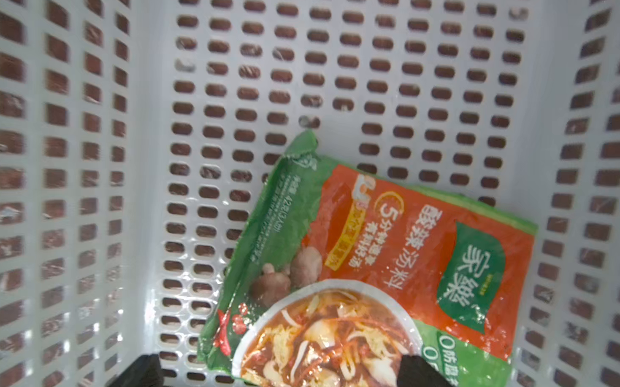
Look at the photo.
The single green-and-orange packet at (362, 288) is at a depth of 14.3 cm.
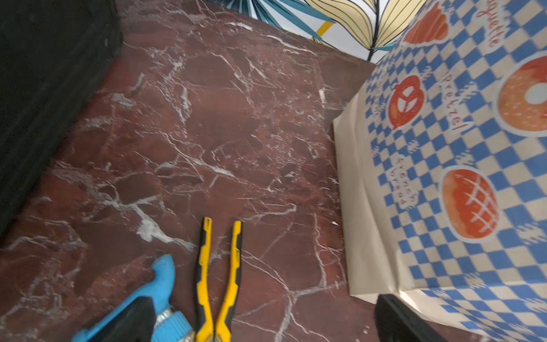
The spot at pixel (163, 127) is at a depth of 32.4 cm.
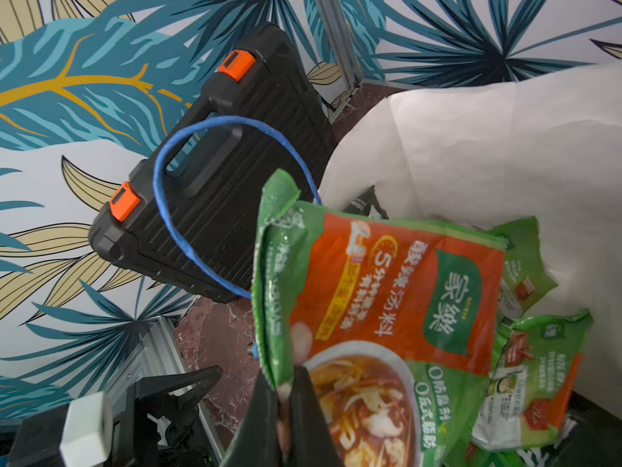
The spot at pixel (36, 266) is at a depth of 38.9 cm.
